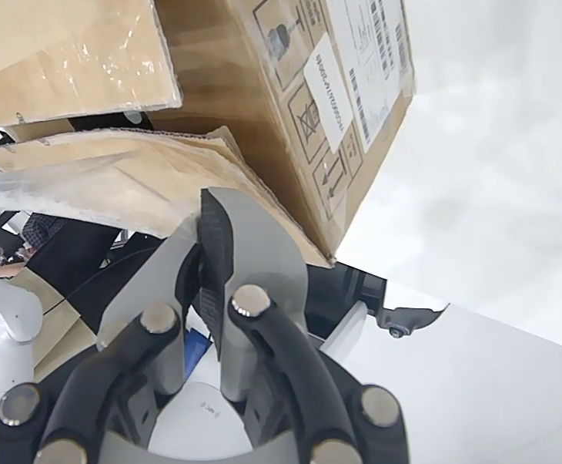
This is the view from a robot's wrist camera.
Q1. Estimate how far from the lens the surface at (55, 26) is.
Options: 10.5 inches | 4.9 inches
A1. 4.9 inches

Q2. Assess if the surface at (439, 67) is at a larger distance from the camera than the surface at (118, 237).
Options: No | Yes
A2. No

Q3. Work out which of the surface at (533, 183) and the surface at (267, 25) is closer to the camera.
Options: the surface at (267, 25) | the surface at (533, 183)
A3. the surface at (267, 25)

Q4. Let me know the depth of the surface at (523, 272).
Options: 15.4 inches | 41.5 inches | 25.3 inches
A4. 15.4 inches

